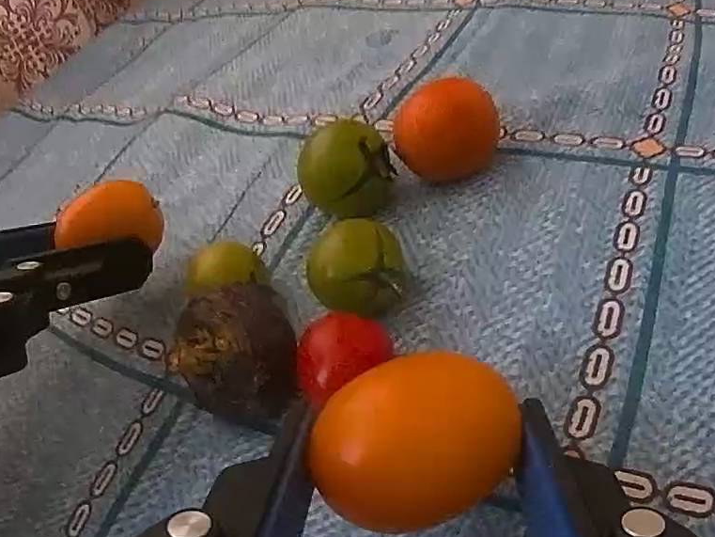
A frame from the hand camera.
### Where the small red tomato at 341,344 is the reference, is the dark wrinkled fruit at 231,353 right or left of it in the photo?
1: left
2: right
1

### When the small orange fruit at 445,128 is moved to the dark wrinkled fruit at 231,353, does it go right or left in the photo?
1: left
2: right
1

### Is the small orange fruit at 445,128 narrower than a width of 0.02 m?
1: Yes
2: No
2

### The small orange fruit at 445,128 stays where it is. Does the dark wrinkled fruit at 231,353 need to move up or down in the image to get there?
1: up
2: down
1

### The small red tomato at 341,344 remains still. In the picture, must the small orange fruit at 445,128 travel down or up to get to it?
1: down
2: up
1

